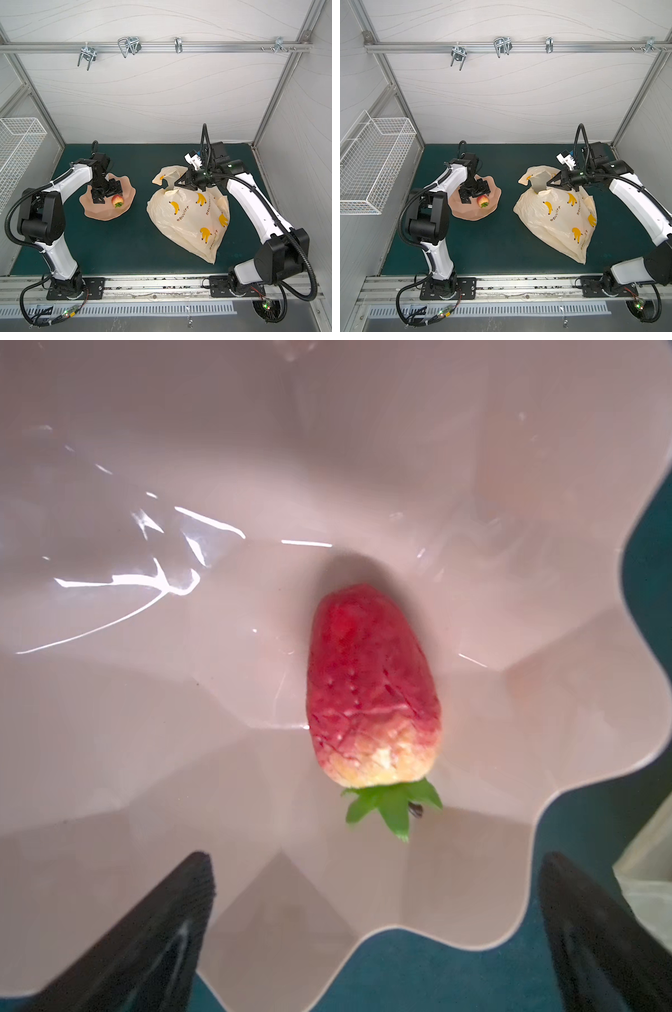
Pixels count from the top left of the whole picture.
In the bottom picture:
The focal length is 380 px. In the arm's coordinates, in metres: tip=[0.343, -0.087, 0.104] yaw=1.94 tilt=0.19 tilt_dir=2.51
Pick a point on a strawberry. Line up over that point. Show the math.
Strawberry: pixel (372, 688)
Spot straight below the gripper: (356, 773)
Error right in the picture ~ 0.007 m
Error up in the picture ~ 0.028 m
Picture right, in the arm's axes = (cos(yaw), sin(yaw)) = (cos(1.94), sin(1.94)) = (-0.361, 0.933)
Picture up, in the arm's axes = (-sin(yaw), cos(yaw)) = (-0.933, -0.361)
Move = error right * picture right + error up * picture up = 0.007 * (-0.361, 0.933) + 0.028 * (-0.933, -0.361) = (-0.029, -0.004) m
Goal = tip + move = (0.343, -0.087) + (-0.029, -0.004) = (0.314, -0.091) m
Distance to move = sqrt((-0.029)**2 + (-0.004)**2) = 0.029 m
Already lined up (within 0.02 m)? 0.029 >= 0.02, so no
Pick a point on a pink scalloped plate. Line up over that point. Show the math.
Pink scalloped plate: pixel (75, 718)
Spot straight below the gripper: (356, 773)
Error right in the picture ~ -0.101 m
Error up in the picture ~ 0.017 m
Picture right, in the arm's axes = (cos(yaw), sin(yaw)) = (cos(1.94), sin(1.94)) = (-0.361, 0.933)
Picture up, in the arm's axes = (-sin(yaw), cos(yaw)) = (-0.933, -0.361)
Move = error right * picture right + error up * picture up = -0.101 * (-0.361, 0.933) + 0.017 * (-0.933, -0.361) = (0.021, -0.100) m
Goal = tip + move = (0.343, -0.087) + (0.021, -0.100) = (0.364, -0.187) m
Distance to move = sqrt(0.021**2 + (-0.100)**2) = 0.102 m
Already lined up (within 0.02 m)? 0.102 >= 0.02, so no
